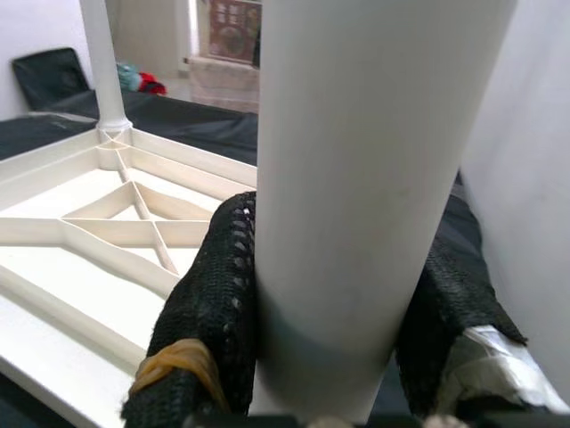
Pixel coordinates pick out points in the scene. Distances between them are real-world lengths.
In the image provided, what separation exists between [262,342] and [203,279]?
0.78 inches

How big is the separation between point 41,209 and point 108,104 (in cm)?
19.1

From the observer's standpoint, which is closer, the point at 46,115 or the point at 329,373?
the point at 329,373

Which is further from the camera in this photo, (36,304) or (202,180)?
(202,180)

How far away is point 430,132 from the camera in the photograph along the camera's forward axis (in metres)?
0.055

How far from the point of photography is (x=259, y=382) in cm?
7.9

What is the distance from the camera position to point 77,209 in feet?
1.328

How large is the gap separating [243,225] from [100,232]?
367 mm

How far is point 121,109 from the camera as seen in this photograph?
0.579 meters

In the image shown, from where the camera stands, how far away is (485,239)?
0.563 meters

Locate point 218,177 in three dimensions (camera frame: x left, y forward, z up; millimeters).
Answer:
(94, 517, 45)

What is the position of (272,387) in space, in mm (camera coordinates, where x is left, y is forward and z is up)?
(2, 76, -37)

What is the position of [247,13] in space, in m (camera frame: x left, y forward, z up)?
(0.120, 1.156, 0.627)

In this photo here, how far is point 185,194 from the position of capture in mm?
511

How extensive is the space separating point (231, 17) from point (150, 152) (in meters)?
0.795

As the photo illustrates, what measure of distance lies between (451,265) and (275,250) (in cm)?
3.3

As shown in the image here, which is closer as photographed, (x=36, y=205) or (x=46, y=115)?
(x=36, y=205)

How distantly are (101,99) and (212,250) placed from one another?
570mm

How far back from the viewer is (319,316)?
0.061 metres

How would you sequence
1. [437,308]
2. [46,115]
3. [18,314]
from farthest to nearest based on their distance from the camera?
[46,115]
[18,314]
[437,308]

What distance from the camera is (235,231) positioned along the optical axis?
72mm

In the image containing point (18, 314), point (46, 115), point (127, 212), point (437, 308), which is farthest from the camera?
point (46, 115)

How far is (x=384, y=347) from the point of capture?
2.72 inches
